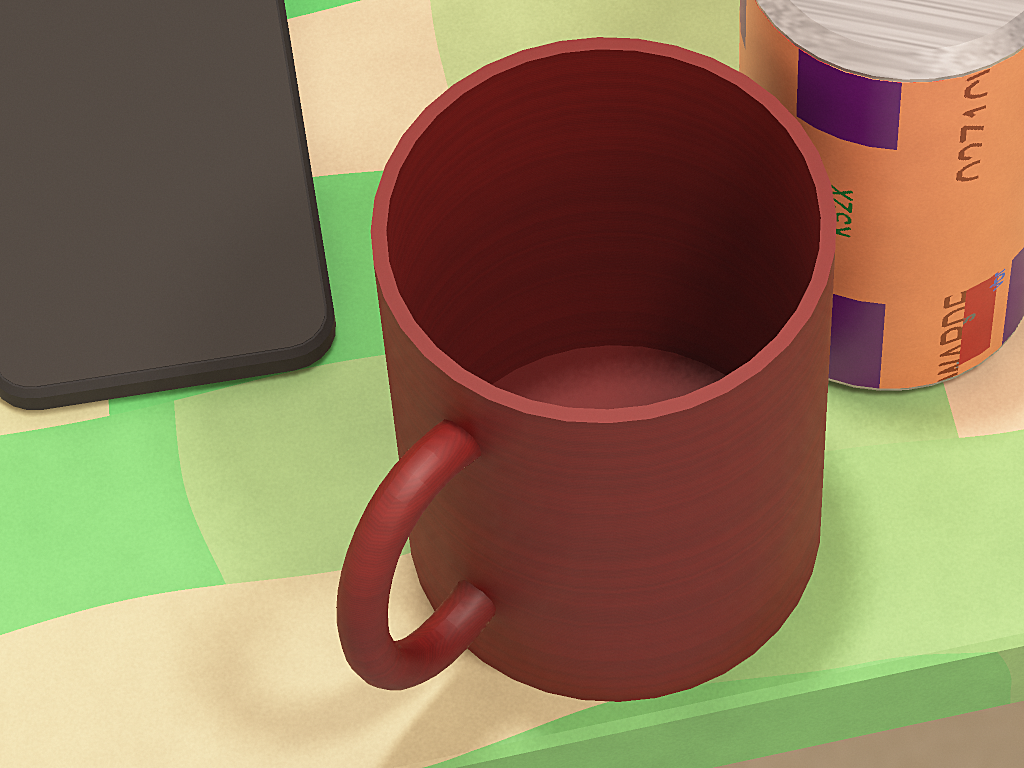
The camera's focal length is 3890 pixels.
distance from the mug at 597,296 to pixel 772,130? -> approx 9 cm
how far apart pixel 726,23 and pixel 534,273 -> The distance is about 11 cm.
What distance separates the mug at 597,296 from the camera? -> It's about 84 cm away.
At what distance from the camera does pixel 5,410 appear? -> I'd estimate 86 cm.
